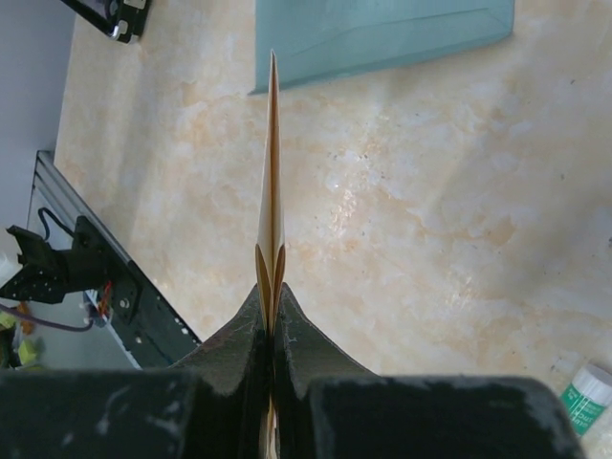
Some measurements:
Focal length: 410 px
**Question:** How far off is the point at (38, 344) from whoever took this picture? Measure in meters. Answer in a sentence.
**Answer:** The estimated depth of the point at (38, 344) from the camera is 0.799 m.

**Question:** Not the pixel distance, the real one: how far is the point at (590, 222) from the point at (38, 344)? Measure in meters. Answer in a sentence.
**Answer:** Taking depth into account, the point at (590, 222) and the point at (38, 344) are 0.927 m apart.

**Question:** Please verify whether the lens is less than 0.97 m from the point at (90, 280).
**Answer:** Yes

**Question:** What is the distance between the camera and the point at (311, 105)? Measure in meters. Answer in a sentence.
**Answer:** The distance from the camera to the point at (311, 105) is 0.356 m.

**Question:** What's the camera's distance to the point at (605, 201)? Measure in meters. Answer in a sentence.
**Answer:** In this image, the depth of the point at (605, 201) is roughly 0.238 m.

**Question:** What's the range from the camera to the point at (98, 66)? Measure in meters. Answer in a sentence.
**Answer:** From the viewpoint of this photo, the point at (98, 66) is 0.583 m away.

